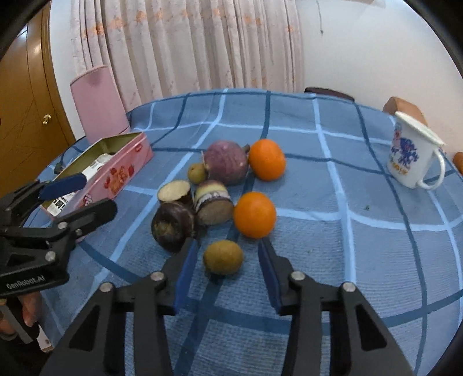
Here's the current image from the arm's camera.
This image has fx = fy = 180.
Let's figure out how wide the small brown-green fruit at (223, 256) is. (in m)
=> Approximately 0.030 meters
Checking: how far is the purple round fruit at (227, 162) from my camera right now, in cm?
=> Approximately 17.3 centimeters
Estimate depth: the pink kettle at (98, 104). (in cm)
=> Approximately 31.7 centimeters
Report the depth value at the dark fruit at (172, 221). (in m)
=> Approximately 0.133 meters
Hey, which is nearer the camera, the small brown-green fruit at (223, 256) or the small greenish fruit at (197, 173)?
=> The small brown-green fruit
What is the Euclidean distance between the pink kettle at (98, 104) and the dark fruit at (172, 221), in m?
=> Approximately 0.423 meters
